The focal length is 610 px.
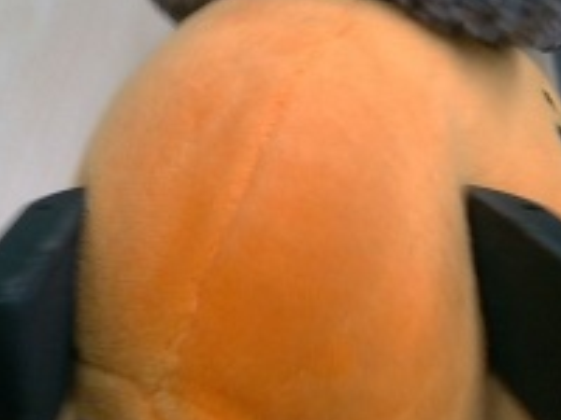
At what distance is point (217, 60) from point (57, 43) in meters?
0.198

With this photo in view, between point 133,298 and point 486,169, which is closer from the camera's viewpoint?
point 133,298

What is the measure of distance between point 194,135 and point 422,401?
1.82 inches

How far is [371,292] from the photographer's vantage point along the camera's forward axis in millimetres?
80

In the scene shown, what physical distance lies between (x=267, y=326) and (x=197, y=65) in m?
0.038

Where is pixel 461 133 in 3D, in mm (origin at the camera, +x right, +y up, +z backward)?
(28, 12, -98)

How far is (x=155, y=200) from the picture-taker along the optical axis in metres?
0.083

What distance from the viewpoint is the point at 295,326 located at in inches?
3.06

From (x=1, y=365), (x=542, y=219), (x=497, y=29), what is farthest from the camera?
(x=497, y=29)

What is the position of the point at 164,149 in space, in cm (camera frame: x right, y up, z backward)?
(-1.6, 0.8, -8.4)

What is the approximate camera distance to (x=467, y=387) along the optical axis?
0.284ft

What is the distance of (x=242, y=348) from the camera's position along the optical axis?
77 mm

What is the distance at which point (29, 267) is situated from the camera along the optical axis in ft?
0.229

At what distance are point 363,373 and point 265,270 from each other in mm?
18

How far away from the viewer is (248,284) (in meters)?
0.078

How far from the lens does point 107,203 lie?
0.085 m

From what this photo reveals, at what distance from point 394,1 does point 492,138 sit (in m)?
0.030

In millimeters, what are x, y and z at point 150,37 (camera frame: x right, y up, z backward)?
(-58, 76, -263)

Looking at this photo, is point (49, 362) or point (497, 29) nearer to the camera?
point (49, 362)

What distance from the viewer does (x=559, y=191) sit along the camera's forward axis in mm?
112

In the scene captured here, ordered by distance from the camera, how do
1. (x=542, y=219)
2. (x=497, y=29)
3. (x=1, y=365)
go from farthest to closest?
(x=497, y=29) → (x=542, y=219) → (x=1, y=365)

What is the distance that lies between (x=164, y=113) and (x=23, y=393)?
42mm
